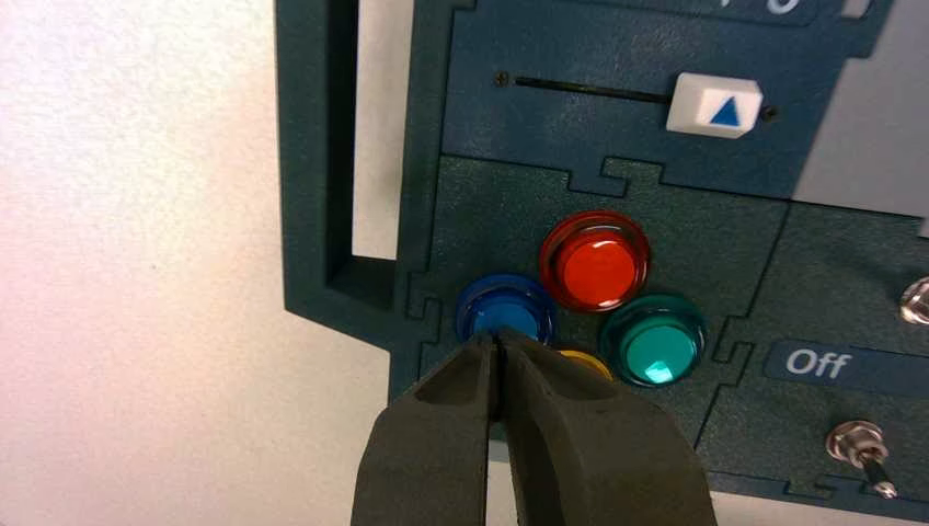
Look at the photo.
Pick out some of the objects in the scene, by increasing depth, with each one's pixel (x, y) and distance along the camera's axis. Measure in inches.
dark control panel: [614, 183]; 5.2 in
red push button: [593, 261]; 5.2 in
metal toggle switch: [915, 301]; 5.3 in
green push button: [657, 340]; 5.5 in
blue push button: [492, 302]; 5.6 in
metal toggle switch: [860, 444]; 5.9 in

